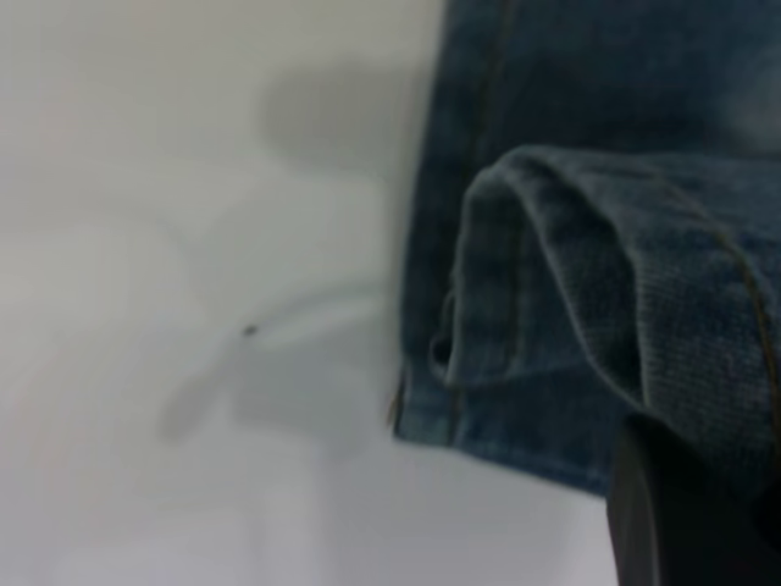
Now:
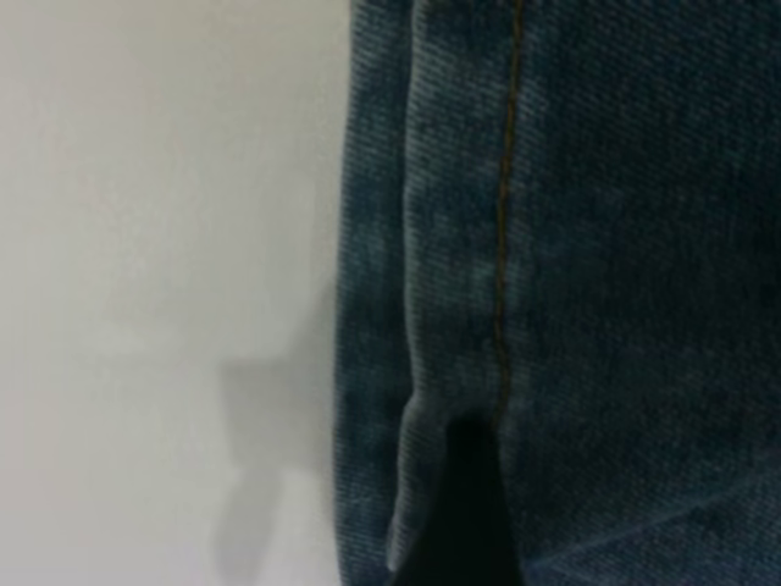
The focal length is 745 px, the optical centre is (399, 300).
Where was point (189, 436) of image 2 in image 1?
[222, 208]
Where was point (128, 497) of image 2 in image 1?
[172, 242]
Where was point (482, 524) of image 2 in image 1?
on the gripper
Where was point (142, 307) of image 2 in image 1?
[216, 125]
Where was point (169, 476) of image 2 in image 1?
[201, 233]
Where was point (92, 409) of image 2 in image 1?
[167, 180]
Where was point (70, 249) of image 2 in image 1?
[185, 84]
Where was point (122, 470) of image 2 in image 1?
[173, 224]
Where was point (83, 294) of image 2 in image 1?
[184, 111]
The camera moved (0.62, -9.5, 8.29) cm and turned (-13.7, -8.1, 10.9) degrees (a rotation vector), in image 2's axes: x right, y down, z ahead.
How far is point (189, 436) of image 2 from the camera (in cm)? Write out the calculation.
Match in image 1: (222, 208)
Lens distortion: small
Corrected for the turn = (222, 208) rotated by (13.7, 8.1, -10.9) degrees = (292, 51)
Shift in y = 51 - 436 = -385 px
Pixels from centre = 51 - 300 = -249 px
Depth = (focal length × move down - pixels from centre × move ahead) / shift = (745 × (-9.5) - (-249) × 8.29) / (-385) = (-7077.5 - (-2064.21)) / (-385) = -5013.29 / (-385) = 13.0 cm
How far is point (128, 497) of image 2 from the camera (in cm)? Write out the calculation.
Match in image 1: (172, 242)
Lens distortion: small
Corrected for the turn = (172, 242) rotated by (13.7, 8.1, -10.9) degrees = (252, 97)
Shift in y = 97 - 497 = -400 px
Pixels from centre = 97 - 300 = -203 px
Depth = (focal length × move down - pixels from centre × move ahead) / shift = (745 × (-9.5) - (-203) × 8.29) / (-400) = (-7077.5 - (-1682.87)) / (-400) = -5394.63 / (-400) = 13.5 cm
